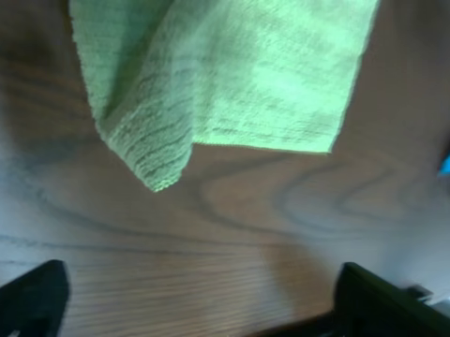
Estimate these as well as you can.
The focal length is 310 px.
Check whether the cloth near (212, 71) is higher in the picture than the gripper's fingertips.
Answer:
Yes.
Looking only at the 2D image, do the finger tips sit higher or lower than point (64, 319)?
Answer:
The finger tips are higher in the 2D image.
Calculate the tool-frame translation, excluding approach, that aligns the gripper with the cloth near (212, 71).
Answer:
Shift 9 millimetres right and 41 millimetres up.
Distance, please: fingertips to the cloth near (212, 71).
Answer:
145 millimetres away.
